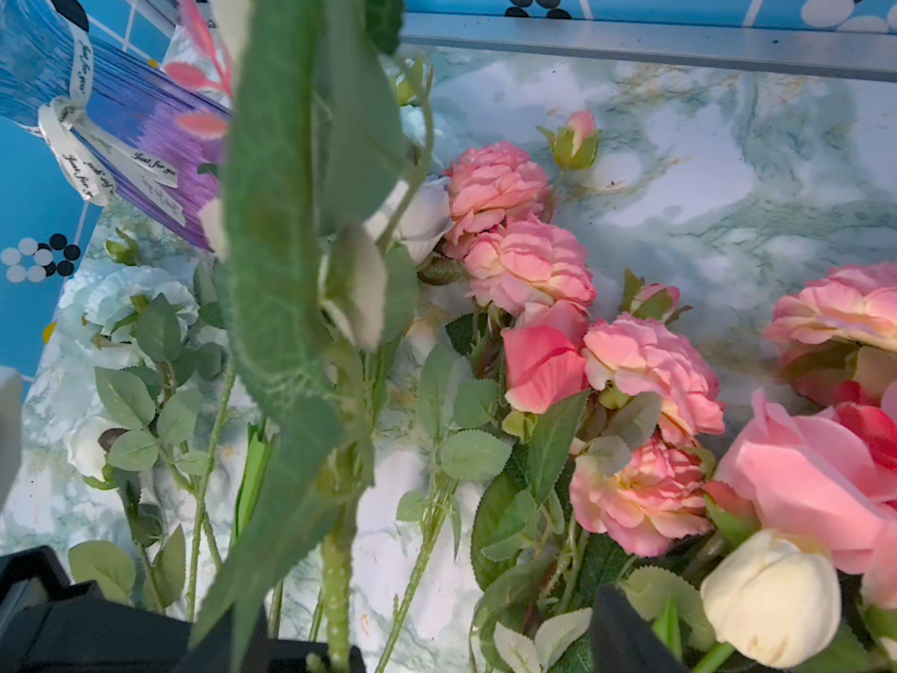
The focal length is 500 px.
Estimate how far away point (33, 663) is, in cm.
11.9
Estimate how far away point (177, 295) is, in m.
0.428
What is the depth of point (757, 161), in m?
0.288
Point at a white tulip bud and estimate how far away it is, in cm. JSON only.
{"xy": [771, 590], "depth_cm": 16.6}
